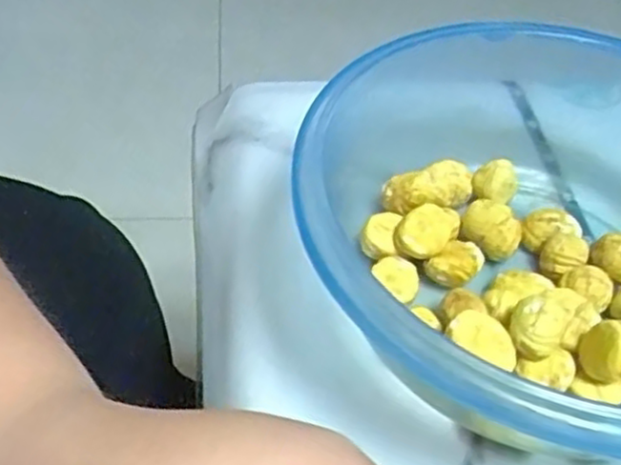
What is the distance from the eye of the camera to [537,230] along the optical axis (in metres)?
0.349

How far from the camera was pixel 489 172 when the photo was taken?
0.364m

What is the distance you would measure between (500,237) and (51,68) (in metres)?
1.442

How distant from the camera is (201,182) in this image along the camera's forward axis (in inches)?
15.94

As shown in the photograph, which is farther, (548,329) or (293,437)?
(548,329)

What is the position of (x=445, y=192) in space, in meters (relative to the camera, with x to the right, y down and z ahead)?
(0.068, -0.020, 0.365)

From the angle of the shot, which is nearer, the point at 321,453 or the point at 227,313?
the point at 321,453

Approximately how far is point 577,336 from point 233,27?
6.030ft

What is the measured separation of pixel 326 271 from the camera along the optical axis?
0.252 meters

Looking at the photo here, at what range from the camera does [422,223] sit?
32.6 cm

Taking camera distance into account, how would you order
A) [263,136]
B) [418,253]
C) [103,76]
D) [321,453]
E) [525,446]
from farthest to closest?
[103,76], [263,136], [418,253], [525,446], [321,453]

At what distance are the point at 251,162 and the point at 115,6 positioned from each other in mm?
1373

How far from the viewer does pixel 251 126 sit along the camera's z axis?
0.415m

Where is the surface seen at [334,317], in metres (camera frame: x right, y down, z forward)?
(0.010, 0.037, 0.311)

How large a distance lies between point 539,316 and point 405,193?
0.094 metres

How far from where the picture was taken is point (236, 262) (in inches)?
13.87

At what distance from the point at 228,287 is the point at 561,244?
157 mm

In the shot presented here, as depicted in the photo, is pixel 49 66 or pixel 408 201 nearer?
pixel 408 201

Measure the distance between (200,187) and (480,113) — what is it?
0.166 metres

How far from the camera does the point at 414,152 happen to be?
42.5 centimetres

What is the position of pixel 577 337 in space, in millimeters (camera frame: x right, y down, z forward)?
(112, 44, 305)

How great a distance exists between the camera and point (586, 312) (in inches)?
12.14

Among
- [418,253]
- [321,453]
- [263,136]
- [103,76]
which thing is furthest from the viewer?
[103,76]
